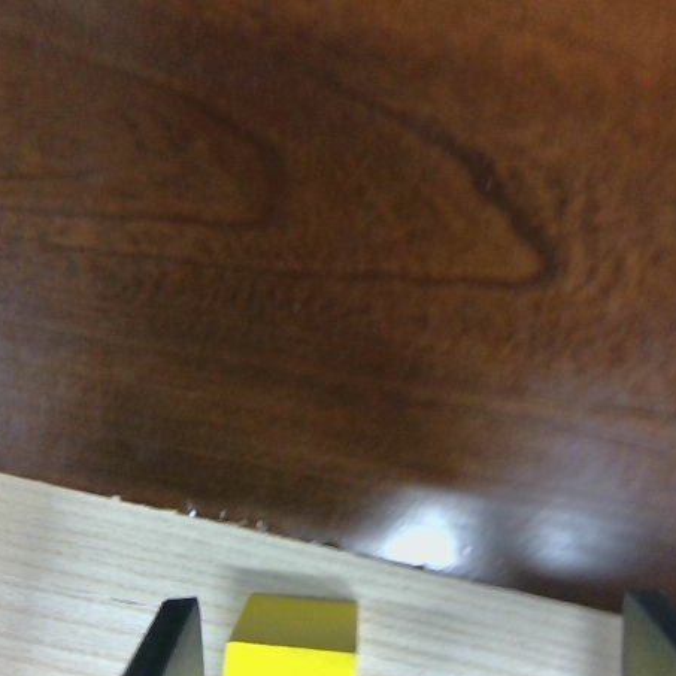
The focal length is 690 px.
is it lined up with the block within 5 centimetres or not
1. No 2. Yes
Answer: 1.
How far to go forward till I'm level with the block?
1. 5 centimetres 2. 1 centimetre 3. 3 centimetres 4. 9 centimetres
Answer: 4.
